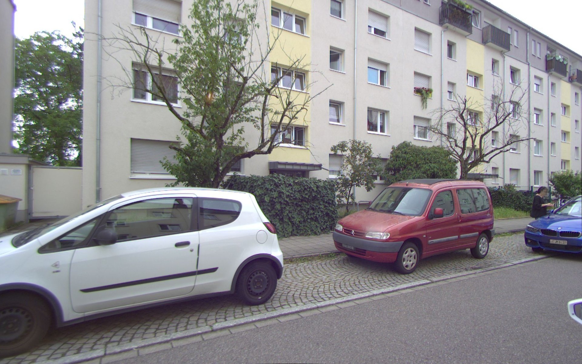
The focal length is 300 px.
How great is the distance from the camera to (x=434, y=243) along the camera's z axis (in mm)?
6079

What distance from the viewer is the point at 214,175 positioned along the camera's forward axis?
32.1 ft

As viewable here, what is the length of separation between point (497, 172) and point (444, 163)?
1261cm

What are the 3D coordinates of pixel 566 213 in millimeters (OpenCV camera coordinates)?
(6940, 702, 7571)

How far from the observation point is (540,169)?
91.6 feet

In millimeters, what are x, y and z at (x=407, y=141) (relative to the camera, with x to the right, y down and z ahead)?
(6280, -2248, 16415)

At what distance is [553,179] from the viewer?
23.9 metres

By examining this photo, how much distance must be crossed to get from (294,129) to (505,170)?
19.7m

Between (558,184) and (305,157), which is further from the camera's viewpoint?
(558,184)

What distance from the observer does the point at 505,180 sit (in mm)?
24700

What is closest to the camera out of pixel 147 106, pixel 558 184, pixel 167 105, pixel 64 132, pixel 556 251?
pixel 556 251

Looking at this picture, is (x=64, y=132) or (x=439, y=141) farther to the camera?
(x=64, y=132)

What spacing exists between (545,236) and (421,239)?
404 cm

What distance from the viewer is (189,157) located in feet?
31.8

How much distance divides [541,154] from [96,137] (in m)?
34.9

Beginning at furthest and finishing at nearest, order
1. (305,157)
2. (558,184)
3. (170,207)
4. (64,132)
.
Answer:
(64,132) → (558,184) → (305,157) → (170,207)

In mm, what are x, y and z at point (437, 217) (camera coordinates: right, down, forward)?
(2923, 642, 6048)

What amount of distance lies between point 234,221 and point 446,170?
560 inches

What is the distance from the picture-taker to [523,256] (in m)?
7.00

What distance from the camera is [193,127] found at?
1024 cm

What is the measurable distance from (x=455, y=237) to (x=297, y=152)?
931 cm

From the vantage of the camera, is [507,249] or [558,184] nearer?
[507,249]

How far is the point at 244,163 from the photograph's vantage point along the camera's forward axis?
43.8 feet
